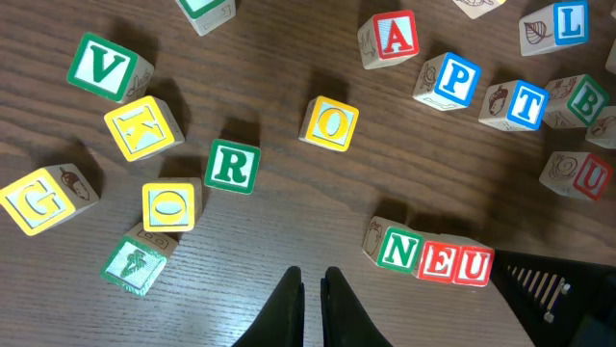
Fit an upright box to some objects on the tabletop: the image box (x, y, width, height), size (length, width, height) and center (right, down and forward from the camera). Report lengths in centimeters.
wooden alphabet block: [67, 33, 87, 70], [3.4, 3.0, 3.1], [-11.7, -6.0, 19.1] cm
wooden alphabet block: [358, 11, 62, 58], [3.3, 3.3, 3.0], [5.4, -9.0, 21.9] cm
wooden alphabet block: [413, 53, 68, 58], [3.4, 3.4, 3.0], [9.8, -6.5, 23.0] cm
wooden alphabet block: [363, 217, 61, 57], [3.5, 3.2, 3.0], [6.1, 5.1, 23.5] cm
wooden alphabet block: [478, 81, 72, 50], [3.5, 3.4, 3.0], [15.6, -5.0, 24.2] cm

